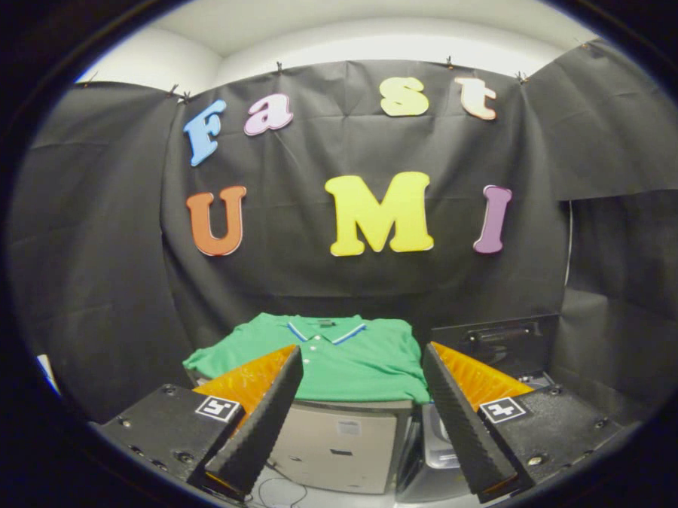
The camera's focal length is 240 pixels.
Compare the depth of the spot at (389, 369) and the spot at (331, 189); which is closer to the camera?
The spot at (389, 369).
Calculate the distance from the spot at (426, 163) to the spot at (220, 269). In m, please. A rough figure will do.
Around 0.95 m.
The spot at (329, 230) is how far from the spot at (329, 364), in m? A rough figure will do.
Around 0.58 m.
Along the viewing direction, how far away is the spot at (329, 230), in m? A rough figure will do.
Around 0.86 m.
Q: distance between the spot at (389, 369) and the spot at (519, 145), in m? A rough figure will do.
Around 1.05 m.
What is the depth value of the spot at (220, 269), in m? A rough figure will do.
Around 0.96 m.
depth of the spot at (519, 145)
In m, please. A rough figure will do.
Around 0.70 m.
